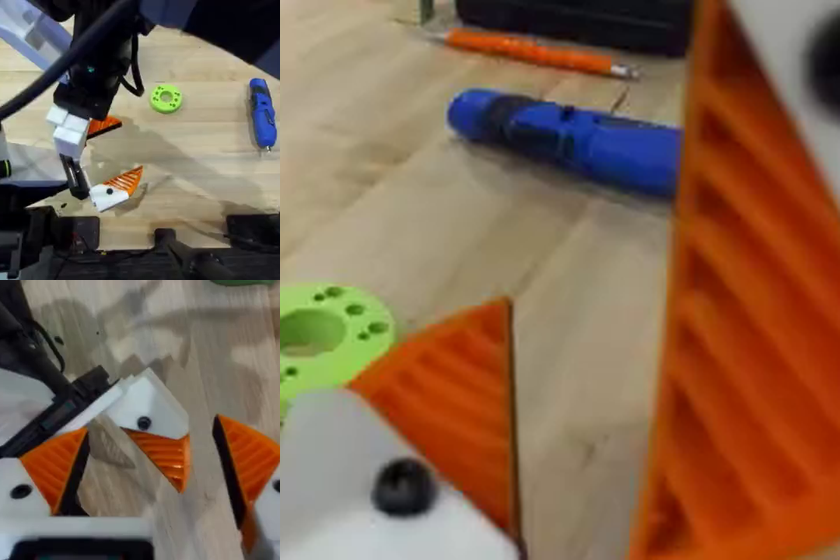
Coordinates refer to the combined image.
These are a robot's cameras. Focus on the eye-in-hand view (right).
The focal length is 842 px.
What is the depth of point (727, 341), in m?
0.113
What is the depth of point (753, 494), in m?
0.115
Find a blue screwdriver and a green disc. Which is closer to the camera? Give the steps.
Blue screwdriver: at (565, 137), depth ≈ 56.8 cm
Green disc: at (306, 346), depth ≈ 42.8 cm
Compare the depths: 42.8 < 56.8
Closer to the camera: green disc
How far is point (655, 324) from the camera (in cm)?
45.7
